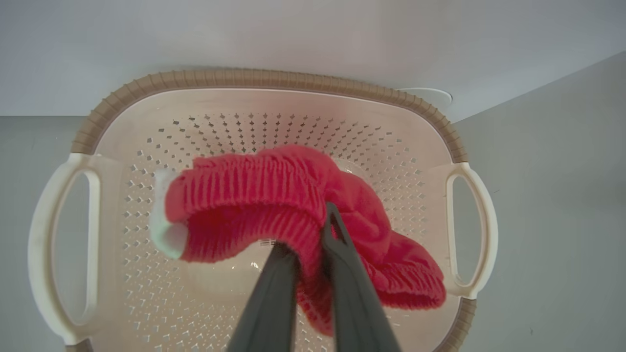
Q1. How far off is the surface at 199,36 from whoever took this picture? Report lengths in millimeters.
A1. about 120 mm

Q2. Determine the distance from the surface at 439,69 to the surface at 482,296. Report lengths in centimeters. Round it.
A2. about 39 cm

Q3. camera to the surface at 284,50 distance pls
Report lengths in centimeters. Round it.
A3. about 14 cm

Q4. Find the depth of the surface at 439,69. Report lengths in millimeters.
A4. about 164 mm

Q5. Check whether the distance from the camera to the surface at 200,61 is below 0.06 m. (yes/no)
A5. no

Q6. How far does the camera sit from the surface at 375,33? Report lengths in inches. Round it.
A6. about 5 in

